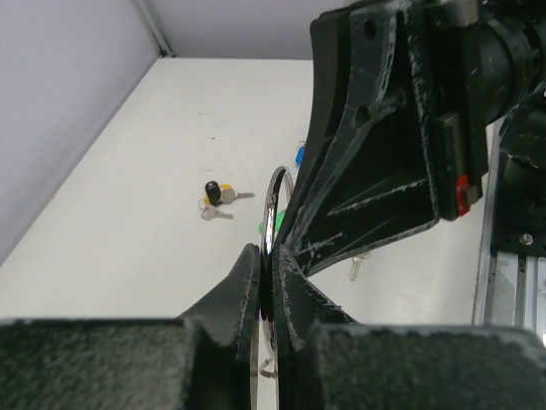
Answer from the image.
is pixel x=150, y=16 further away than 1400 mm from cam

no

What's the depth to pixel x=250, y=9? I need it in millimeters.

Roughly 785 mm from the viewpoint.

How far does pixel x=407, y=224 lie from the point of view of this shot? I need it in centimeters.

It's about 18.9 cm away.

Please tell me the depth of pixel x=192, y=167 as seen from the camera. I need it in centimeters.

Roughly 67.5 cm from the viewpoint.

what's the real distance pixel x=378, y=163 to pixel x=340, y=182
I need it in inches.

They're about 0.8 in apart.

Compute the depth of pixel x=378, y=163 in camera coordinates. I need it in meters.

Estimated at 0.181 m.

